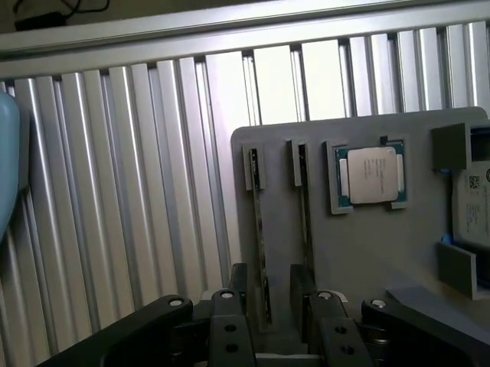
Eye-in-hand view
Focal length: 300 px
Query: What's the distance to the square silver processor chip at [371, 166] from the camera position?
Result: 23.0 centimeters or so.
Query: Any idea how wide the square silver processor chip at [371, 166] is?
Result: Something like 3.8 centimeters.
